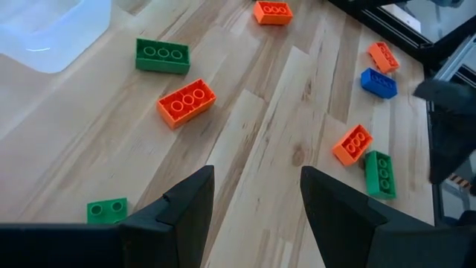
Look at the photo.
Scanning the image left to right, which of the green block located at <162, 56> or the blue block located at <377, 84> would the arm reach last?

the blue block

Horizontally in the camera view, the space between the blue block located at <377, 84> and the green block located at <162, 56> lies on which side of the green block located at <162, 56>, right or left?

right

